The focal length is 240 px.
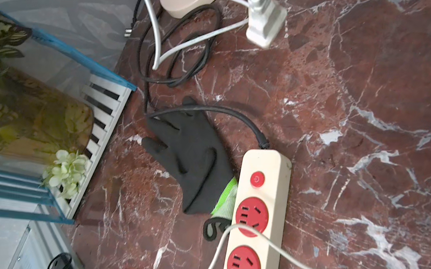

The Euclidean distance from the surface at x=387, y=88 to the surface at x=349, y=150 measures three inches.
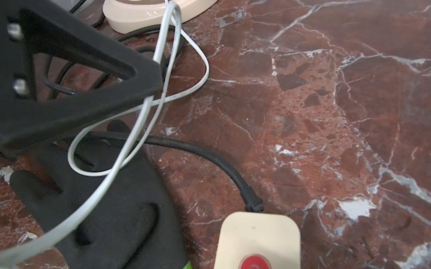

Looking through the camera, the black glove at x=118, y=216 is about seven inches away.
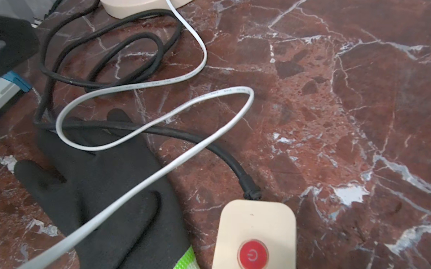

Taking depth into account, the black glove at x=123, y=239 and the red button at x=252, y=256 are four inches apart.
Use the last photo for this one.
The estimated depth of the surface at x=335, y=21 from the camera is ten inches.
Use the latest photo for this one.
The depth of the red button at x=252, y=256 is five inches.
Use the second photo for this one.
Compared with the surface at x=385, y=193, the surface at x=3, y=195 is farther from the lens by four inches.
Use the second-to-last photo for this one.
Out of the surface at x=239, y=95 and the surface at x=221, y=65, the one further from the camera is the surface at x=221, y=65.
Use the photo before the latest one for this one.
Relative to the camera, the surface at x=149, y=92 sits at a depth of five inches.
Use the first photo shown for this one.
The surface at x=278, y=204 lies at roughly nine inches from the camera.
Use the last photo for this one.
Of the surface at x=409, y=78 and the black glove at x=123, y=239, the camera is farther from the surface at x=409, y=78.
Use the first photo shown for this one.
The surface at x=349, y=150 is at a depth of nine inches.
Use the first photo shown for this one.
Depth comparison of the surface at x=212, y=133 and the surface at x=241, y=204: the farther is the surface at x=212, y=133.
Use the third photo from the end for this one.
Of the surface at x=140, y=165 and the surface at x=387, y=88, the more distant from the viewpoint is the surface at x=140, y=165.
